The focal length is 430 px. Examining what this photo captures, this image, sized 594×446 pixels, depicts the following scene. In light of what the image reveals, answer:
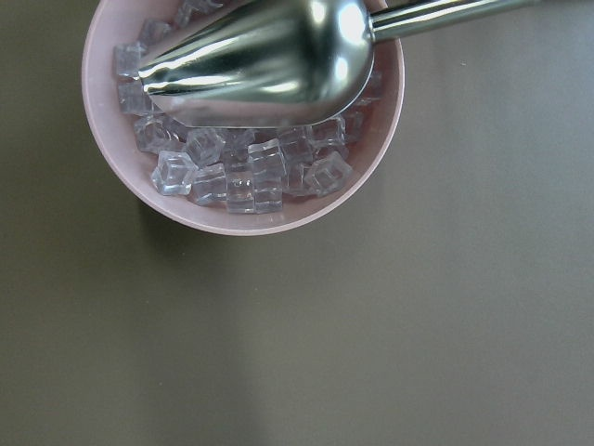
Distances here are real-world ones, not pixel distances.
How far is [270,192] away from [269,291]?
0.303 feet

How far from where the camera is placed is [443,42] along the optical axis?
0.365m

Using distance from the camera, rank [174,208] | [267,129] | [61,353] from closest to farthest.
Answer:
[174,208] < [267,129] < [61,353]

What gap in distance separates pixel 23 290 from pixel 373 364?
0.295 m

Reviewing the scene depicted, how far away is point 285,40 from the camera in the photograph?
0.825ft

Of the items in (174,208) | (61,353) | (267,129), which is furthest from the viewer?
(61,353)

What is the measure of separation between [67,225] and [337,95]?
9.68 inches

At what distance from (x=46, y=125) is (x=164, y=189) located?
15.0 cm

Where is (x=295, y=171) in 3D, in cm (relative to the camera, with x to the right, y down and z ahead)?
(-0.2, -3.5, 30.1)

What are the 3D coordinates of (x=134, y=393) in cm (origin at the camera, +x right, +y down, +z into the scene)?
(-13.5, 14.1, 35.2)

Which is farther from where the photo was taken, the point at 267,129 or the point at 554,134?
the point at 554,134

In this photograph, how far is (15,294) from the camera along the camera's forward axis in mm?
351

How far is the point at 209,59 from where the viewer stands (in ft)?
0.863

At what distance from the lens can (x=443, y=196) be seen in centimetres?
36.2

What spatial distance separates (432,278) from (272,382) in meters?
0.159

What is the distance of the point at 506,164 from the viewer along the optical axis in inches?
14.32

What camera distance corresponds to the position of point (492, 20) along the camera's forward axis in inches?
14.41

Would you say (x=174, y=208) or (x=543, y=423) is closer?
(x=174, y=208)

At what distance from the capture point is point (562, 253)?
364 millimetres

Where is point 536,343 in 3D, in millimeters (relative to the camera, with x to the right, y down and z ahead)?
(201, 103, 362)

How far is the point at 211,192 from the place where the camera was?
307 mm

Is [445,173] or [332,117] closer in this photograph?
[332,117]

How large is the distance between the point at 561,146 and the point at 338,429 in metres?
0.304
